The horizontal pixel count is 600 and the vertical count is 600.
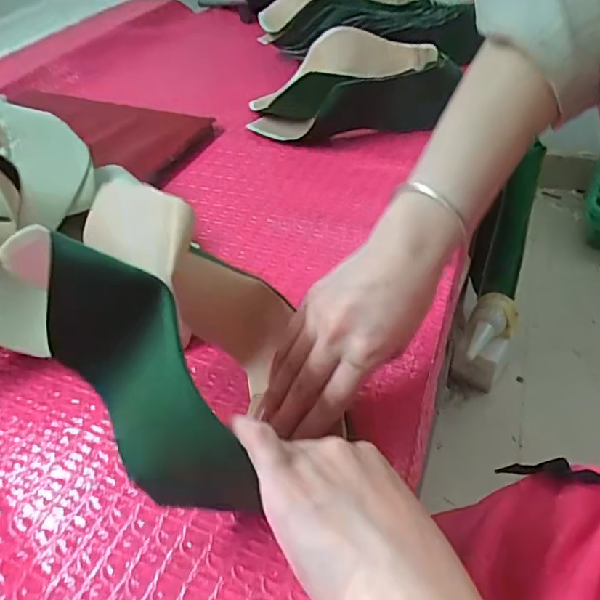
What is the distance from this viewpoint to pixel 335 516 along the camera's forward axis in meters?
0.192

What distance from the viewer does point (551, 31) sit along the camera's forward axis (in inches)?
11.03

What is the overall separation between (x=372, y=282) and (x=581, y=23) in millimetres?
175

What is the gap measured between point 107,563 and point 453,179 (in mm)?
285

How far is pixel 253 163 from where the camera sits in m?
0.600

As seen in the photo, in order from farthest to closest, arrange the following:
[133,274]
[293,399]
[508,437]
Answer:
[508,437] > [293,399] > [133,274]

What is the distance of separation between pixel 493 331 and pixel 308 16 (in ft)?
2.564

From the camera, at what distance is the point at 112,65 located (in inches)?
35.26

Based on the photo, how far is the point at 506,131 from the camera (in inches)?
11.74

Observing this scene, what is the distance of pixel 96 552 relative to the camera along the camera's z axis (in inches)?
11.17

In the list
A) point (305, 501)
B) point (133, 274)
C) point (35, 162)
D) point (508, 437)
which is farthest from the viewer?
point (508, 437)

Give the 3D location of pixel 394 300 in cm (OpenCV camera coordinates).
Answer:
(5.2, 0.0, 28.7)

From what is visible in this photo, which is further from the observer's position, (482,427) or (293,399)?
(482,427)

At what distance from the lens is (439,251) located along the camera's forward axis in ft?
0.970

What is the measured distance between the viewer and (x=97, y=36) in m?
0.886

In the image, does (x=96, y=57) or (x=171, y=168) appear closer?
(x=171, y=168)

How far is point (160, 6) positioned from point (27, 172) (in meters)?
0.741

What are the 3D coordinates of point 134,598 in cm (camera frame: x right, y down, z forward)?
(-8.5, 15.2, 26.5)

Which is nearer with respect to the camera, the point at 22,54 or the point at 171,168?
the point at 171,168

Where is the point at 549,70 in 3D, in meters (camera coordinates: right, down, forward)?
(0.137, -0.126, 0.286)

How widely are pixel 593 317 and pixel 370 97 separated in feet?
3.844

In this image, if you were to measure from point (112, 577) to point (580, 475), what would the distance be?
355mm

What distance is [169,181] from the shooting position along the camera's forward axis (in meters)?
0.579
